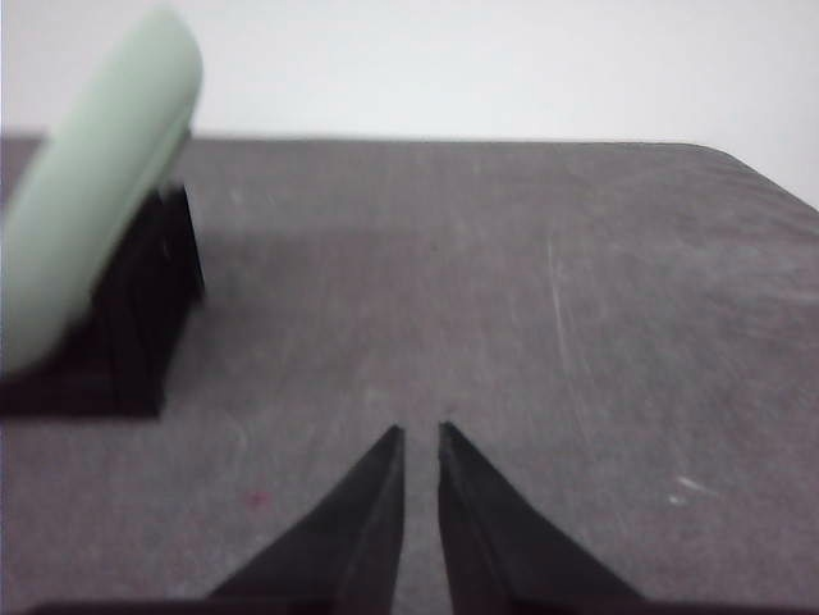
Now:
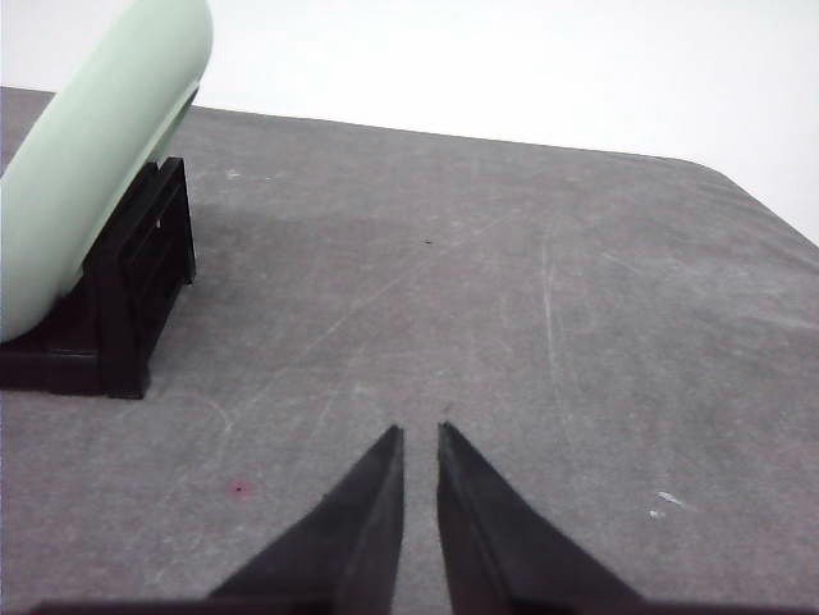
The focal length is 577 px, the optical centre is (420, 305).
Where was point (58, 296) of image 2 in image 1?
[68, 326]
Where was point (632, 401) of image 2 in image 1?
[647, 389]
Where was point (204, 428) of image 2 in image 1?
[219, 444]
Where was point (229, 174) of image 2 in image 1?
[232, 197]
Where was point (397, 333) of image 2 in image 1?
[406, 338]
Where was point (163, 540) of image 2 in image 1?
[183, 553]
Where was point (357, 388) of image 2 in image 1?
[369, 395]
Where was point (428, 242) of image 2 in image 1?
[433, 248]
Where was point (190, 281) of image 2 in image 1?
[200, 303]
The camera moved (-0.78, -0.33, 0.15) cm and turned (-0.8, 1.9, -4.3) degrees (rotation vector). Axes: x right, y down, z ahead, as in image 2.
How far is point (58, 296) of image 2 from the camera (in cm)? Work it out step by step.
Same point in image 1: (68, 326)
Lens distortion: small
With the camera's turn undone = (68, 326) rotated by (0.8, -1.9, 4.3) degrees = (41, 291)
Disparity in x = 41 − 58 = -17 px
Pixels from centre = 41 − 420 = -379 px
Depth = (focal length × move right − pixels from centre × move ahead) ÷ disparity = (577 × (-0.78) − (-379) × 0.15) ÷ (-17) = (-450.06 − (-56.85)) ÷ (-17) = -393.21 ÷ (-17) = 23.1 cm
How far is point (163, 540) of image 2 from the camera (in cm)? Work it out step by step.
Same point in image 1: (183, 553)
Lens distortion: small
With the camera's turn undone = (183, 553) rotated by (0.8, -1.9, 4.3) degrees = (144, 528)
Disparity in x = 144 − 163 = -19 px
Pixels from centre = 144 − 420 = -276 px
Depth = (focal length × move right − pixels from centre × move ahead) ÷ disparity = (577 × (-0.78) − (-276) × 0.15) ÷ (-19) = (-450.06 − (-41.4)) ÷ (-19) = -408.66 ÷ (-19) = 21.5 cm
